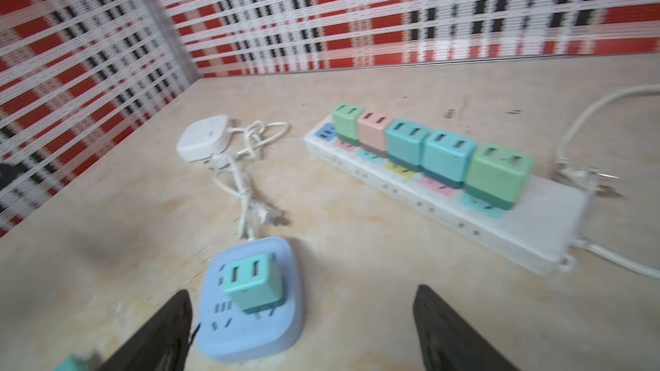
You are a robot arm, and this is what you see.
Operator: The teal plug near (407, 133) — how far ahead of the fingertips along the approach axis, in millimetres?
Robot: Close to 191 millimetres.
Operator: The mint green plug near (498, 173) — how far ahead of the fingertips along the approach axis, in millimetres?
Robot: Close to 125 millimetres.
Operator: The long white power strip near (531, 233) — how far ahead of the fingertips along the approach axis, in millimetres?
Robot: Close to 103 millimetres.
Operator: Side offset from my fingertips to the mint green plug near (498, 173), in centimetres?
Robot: Close to 16.7 centimetres to the right.
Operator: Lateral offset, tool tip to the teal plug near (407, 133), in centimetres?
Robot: Approximately 11.4 centimetres to the right.
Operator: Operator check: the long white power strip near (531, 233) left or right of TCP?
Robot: Right, as far as I can tell.
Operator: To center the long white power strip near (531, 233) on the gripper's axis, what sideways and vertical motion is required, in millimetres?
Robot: Move 193 millimetres to the right and 57 millimetres down.
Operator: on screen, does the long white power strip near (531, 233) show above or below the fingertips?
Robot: In the camera image, the long white power strip near (531, 233) is above the fingertips.
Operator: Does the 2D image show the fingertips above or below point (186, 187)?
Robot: The fingertips appear below point (186, 187) in the 2D image.
